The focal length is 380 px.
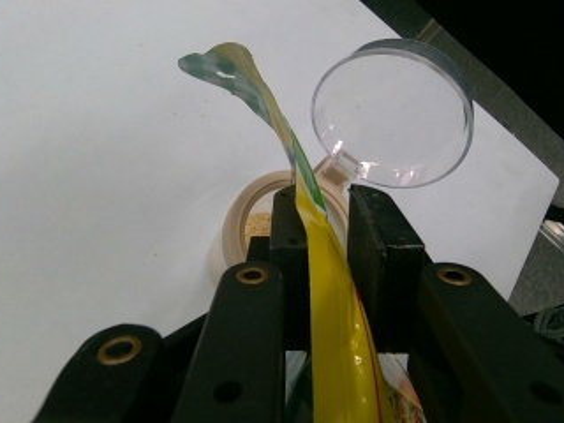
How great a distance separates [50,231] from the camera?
26.2 cm

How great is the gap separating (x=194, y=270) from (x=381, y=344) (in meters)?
0.22

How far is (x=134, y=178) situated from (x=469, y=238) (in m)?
0.30

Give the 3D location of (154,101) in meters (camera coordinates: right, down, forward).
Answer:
(-0.103, -0.089, 0.312)

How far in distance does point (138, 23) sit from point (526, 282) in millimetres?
1426

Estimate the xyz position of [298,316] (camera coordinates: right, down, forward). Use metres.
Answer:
(0.004, 0.023, 0.084)

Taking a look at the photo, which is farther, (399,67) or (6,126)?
(6,126)

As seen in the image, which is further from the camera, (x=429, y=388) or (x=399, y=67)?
(x=399, y=67)

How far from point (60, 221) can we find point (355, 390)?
258mm

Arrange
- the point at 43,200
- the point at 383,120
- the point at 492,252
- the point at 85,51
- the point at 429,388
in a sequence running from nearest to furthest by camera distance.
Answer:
the point at 429,388 < the point at 383,120 < the point at 43,200 < the point at 85,51 < the point at 492,252

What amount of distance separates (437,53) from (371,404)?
148 mm

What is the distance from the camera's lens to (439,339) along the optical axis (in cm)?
6.6

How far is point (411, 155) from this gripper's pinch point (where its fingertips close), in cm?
10.7

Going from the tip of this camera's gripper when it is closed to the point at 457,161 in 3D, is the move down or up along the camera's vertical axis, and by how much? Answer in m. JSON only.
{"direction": "up", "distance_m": 0.026}

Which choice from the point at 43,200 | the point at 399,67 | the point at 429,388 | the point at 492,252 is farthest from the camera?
the point at 492,252

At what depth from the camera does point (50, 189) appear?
0.27m

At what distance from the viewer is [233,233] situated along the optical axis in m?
0.20

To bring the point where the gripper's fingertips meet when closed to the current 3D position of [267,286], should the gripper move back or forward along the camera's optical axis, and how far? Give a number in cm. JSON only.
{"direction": "back", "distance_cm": 3.8}

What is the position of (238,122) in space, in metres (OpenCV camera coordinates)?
(-0.037, -0.076, 0.329)

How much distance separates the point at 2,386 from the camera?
0.756 ft

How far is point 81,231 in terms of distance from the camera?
26.8 cm

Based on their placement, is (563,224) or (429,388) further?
(563,224)

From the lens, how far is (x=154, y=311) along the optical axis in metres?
0.27

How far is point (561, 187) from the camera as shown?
1448 millimetres

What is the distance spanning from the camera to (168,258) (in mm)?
280

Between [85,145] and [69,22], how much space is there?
0.361 ft

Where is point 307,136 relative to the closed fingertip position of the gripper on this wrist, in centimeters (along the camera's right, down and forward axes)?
(1.1, -7.0, 23.4)
